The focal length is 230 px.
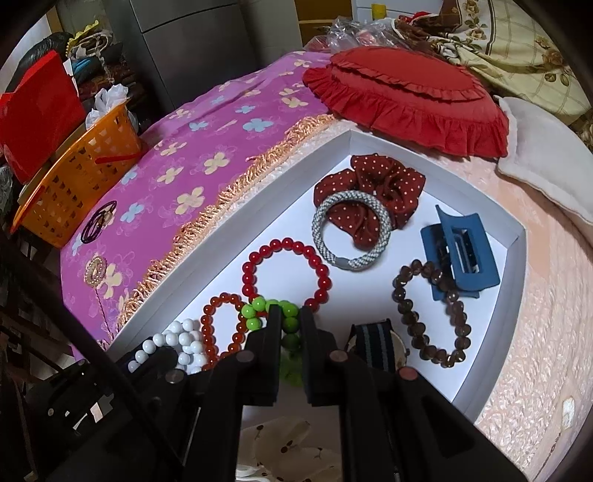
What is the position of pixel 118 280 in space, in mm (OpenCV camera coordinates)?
(-184, 30, 199)

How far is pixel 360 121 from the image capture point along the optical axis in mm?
241

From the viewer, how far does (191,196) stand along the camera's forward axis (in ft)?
0.79

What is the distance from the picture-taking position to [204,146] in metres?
0.30

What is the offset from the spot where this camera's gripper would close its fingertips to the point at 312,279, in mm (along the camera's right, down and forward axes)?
(18, -18, 30)

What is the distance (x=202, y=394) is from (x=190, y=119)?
1.560 ft

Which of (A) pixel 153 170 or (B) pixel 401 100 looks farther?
(A) pixel 153 170

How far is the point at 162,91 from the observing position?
747mm

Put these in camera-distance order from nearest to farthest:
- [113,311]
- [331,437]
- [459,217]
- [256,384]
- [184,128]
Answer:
[256,384] → [331,437] → [459,217] → [113,311] → [184,128]

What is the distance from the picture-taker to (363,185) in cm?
16.6

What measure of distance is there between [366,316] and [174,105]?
46.81 inches

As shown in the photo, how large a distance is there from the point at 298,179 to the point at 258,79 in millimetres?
428

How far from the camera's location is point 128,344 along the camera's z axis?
13.4 centimetres

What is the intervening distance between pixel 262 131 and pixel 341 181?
0.18m

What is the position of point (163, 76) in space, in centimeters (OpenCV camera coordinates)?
(-55.5, -80.0, 67.5)

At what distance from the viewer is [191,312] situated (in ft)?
0.53

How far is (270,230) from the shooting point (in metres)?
0.19

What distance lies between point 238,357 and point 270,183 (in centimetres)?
13.5

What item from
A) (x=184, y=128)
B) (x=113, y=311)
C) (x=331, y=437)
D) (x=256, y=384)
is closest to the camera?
(x=256, y=384)

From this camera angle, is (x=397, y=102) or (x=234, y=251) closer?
(x=234, y=251)

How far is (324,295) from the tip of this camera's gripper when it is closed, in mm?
31

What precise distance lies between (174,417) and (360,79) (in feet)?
1.19

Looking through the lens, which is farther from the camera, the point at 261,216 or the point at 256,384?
the point at 261,216

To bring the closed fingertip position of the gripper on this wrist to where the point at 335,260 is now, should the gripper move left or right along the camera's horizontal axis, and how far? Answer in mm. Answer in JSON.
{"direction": "right", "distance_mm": 34}

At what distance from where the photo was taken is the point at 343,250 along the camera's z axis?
167 mm

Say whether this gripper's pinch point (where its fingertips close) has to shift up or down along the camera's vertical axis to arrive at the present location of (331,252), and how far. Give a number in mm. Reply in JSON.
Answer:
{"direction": "up", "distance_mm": 37}

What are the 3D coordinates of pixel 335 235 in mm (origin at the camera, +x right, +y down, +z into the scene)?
(39, -14, 175)
